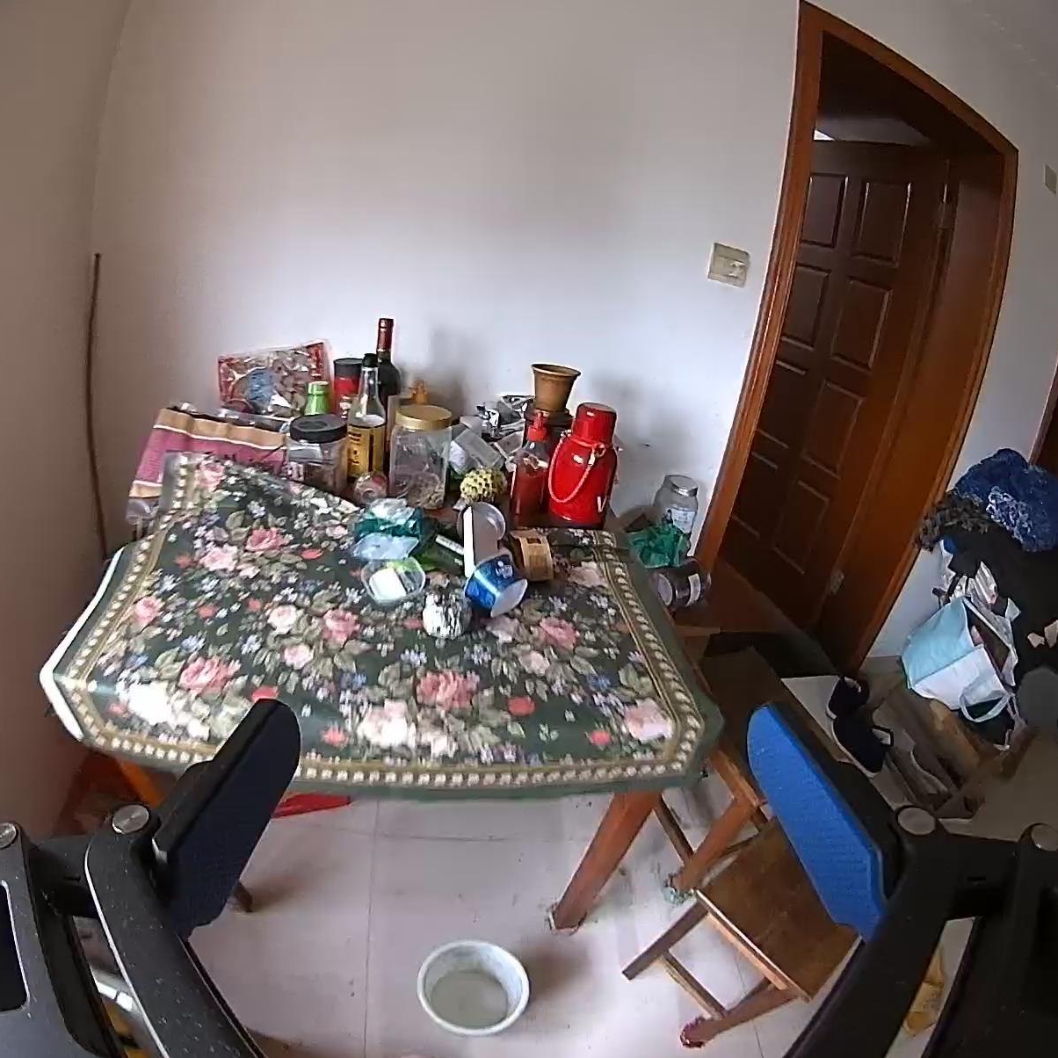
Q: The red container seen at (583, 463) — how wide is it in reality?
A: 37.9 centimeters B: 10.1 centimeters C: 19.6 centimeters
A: B: 10.1 centimeters
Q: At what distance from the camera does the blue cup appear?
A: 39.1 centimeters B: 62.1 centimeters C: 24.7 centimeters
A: B: 62.1 centimeters
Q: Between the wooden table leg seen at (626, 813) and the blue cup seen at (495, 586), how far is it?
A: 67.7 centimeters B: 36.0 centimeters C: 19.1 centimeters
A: B: 36.0 centimeters
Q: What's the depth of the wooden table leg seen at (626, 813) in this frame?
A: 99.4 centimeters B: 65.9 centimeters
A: B: 65.9 centimeters
